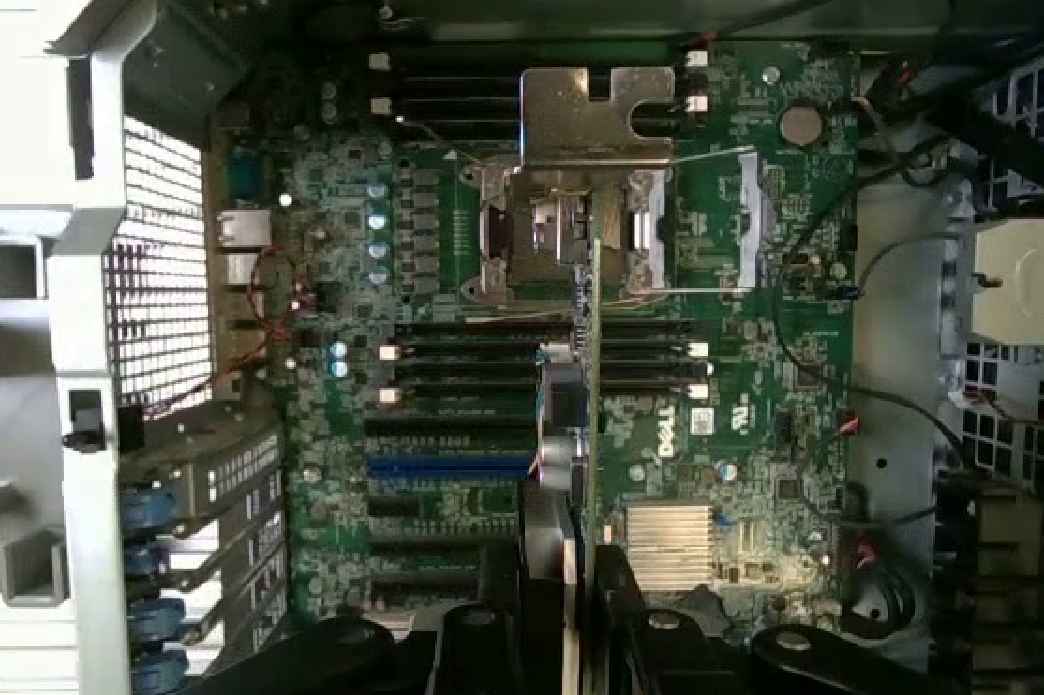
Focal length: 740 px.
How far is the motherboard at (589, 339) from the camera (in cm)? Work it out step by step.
Actual size ≈ 29.3 cm
Edges: (251, 336), (850, 343)
Apparent size = √((850 - 251)² + (343 - 336)²) = 599 px
Depth = focal length × actual size / apparent size = 740 × 29.3 / 599 = 36.2 cm
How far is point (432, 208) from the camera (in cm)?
35.7
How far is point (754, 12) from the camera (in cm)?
31.9
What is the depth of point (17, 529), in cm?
39.2
